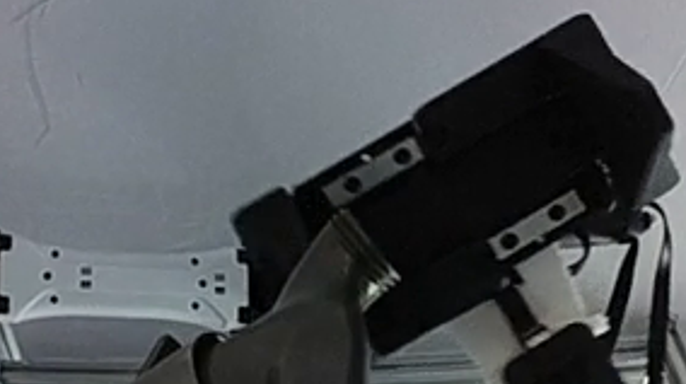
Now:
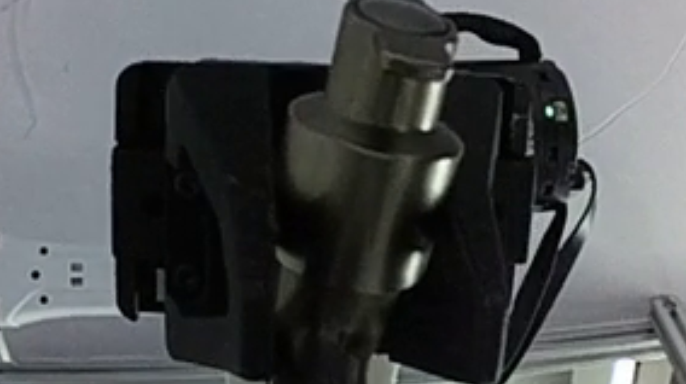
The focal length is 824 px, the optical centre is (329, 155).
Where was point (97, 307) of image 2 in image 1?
[105, 309]
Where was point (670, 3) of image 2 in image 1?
[669, 22]
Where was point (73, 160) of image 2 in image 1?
[84, 165]
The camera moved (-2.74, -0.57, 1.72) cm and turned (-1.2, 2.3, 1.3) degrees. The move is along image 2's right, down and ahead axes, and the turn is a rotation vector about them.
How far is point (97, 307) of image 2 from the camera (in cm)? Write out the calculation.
Same point in image 1: (105, 309)
Lens distortion: too large to triangulate
Estimated depth: about 54.8 cm
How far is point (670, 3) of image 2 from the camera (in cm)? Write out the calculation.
Same point in image 1: (669, 22)
Lens distortion: too large to triangulate
Estimated depth: about 65.8 cm
